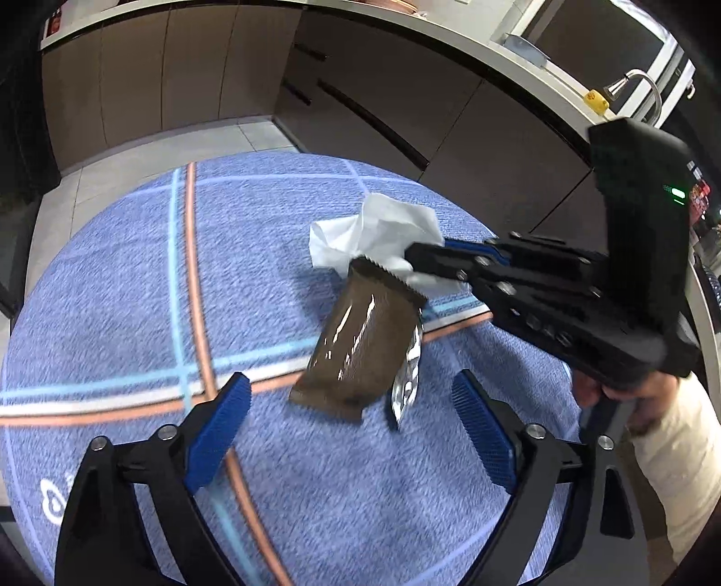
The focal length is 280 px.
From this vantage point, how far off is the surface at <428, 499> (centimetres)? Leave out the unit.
13.2
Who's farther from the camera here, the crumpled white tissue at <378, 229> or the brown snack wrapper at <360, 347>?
crumpled white tissue
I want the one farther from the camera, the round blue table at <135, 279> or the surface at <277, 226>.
surface at <277, 226>
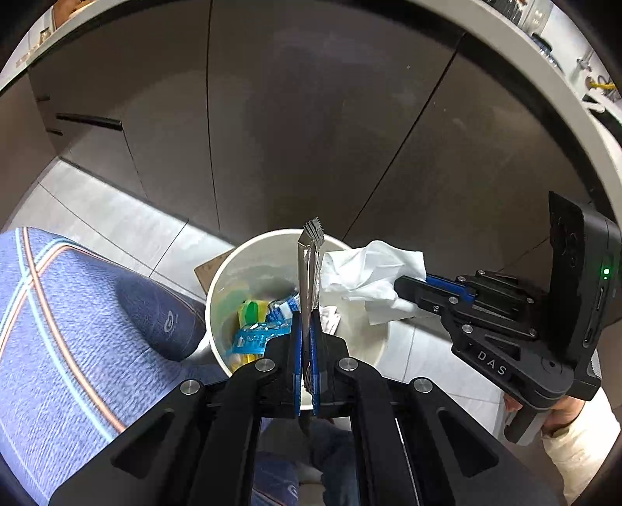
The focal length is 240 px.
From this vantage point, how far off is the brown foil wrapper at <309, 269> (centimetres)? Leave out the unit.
10.7
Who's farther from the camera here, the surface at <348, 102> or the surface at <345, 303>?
surface at <345, 303>
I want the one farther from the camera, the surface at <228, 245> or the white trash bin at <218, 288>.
surface at <228, 245>
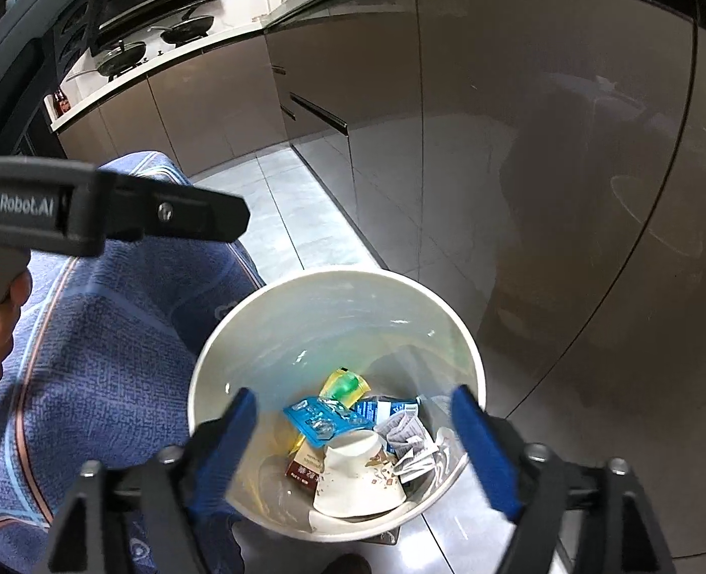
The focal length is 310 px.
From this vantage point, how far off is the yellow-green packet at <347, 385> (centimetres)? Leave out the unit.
33.7
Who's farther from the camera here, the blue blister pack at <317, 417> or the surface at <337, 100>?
surface at <337, 100>
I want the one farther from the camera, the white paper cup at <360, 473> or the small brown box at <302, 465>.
small brown box
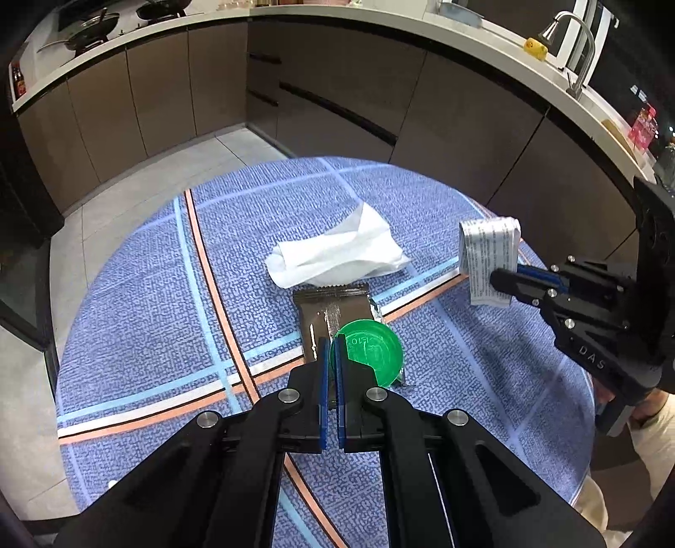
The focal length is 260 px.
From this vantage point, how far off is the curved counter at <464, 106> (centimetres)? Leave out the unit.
47.6
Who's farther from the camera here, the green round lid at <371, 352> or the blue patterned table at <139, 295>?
blue patterned table
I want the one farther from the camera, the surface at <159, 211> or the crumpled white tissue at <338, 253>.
surface at <159, 211>
